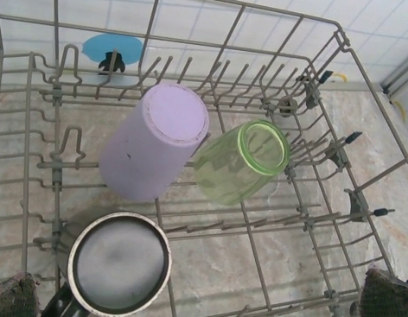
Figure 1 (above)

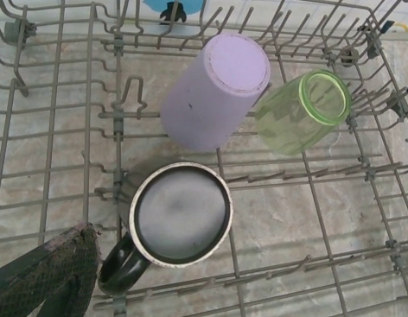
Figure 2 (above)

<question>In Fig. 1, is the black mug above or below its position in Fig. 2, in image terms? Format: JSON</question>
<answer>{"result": "below"}</answer>
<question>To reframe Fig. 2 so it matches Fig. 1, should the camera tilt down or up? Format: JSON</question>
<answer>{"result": "up"}</answer>
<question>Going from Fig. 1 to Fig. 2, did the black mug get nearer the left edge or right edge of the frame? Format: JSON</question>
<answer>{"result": "right edge"}</answer>
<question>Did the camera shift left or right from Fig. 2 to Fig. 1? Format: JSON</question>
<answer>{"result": "right"}</answer>
